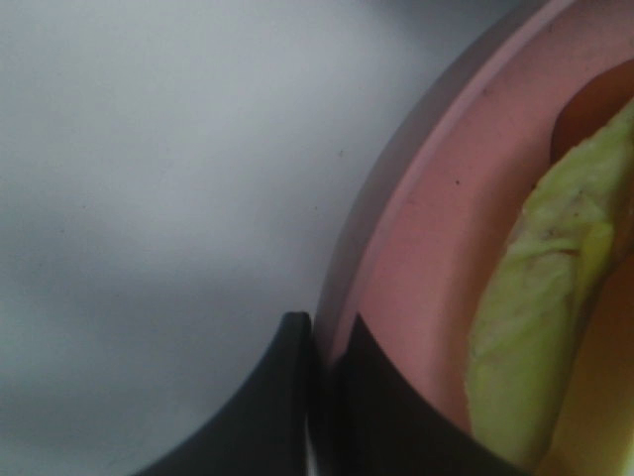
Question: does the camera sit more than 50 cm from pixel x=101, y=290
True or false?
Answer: false

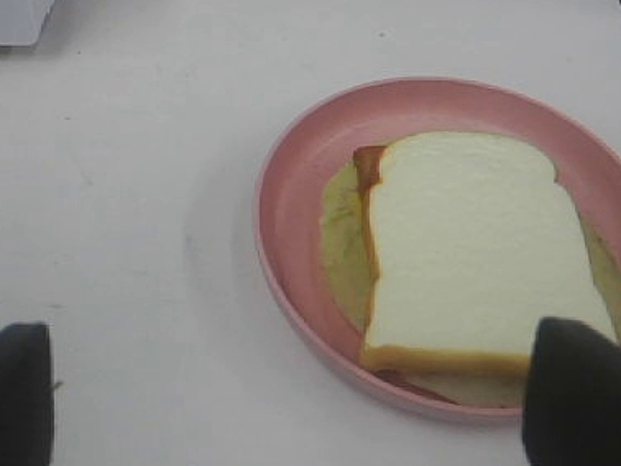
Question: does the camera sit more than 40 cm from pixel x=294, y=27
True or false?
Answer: true

